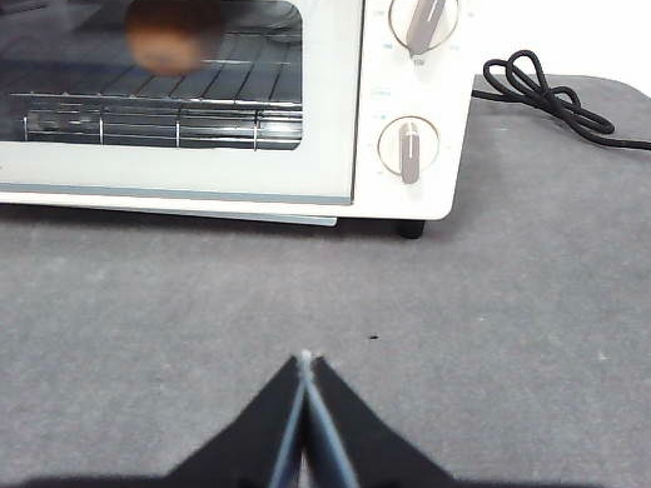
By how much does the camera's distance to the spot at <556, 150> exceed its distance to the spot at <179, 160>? 19.1 cm
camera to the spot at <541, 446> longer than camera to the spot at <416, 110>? No
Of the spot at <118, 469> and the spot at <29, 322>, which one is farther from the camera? The spot at <29, 322>
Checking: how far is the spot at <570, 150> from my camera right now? 55.1 cm
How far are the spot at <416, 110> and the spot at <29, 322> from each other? 25.0 cm
